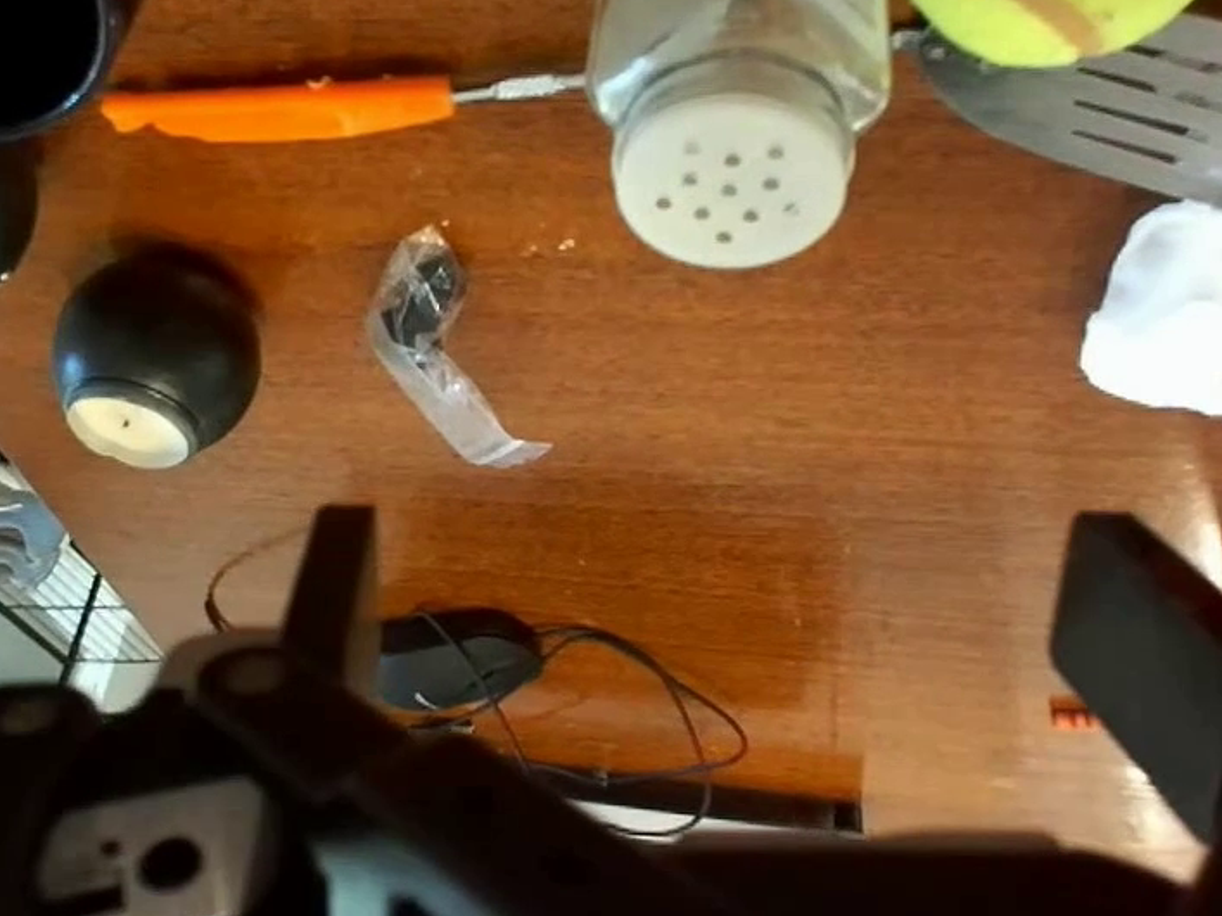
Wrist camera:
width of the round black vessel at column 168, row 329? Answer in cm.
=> Looks like 6.5 centimeters.
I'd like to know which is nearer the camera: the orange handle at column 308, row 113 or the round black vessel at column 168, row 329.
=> The orange handle is closer to the camera.
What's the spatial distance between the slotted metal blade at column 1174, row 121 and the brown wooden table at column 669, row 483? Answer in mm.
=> About 233 millimeters apart.
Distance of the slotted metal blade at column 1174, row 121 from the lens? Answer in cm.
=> That's 30.6 centimeters.
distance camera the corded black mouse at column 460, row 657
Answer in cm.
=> Somewhere near 61.0 centimeters.
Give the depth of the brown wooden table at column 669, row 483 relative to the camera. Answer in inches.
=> The camera is 19.5 inches from the brown wooden table at column 669, row 483.
